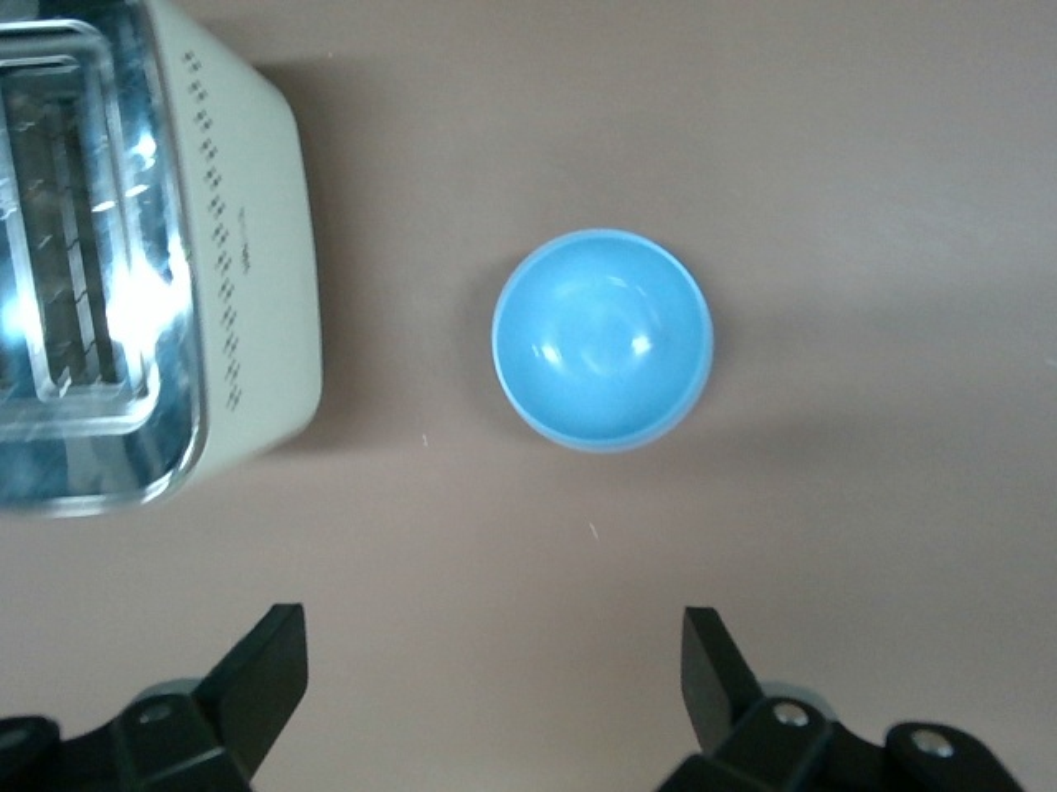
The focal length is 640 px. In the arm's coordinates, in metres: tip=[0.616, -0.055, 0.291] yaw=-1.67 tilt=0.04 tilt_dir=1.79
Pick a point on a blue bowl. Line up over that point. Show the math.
Blue bowl: pixel (603, 322)
Spot straight below the gripper: (535, 448)
Error right in the picture ≈ 0.048 m
Error up in the picture ≈ 0.088 m
Picture right, in the arm's axes = (cos(yaw), sin(yaw)) = (cos(-1.67), sin(-1.67)) = (-0.099, -0.995)
Picture up, in the arm's axes = (-sin(yaw), cos(yaw)) = (0.995, -0.099)
Move = error right × picture right + error up × picture up = 0.048 × (-0.099, -0.995) + 0.088 × (0.995, -0.099) = (0.083, -0.056) m
New position = tip + move = (0.616, -0.055) + (0.083, -0.056) = (0.699, -0.111) m
Distance to move = √(0.083² + (-0.056)²) = 0.100 m
Lined up already (within 0.02 m)? 0.100 ≥ 0.02, so no
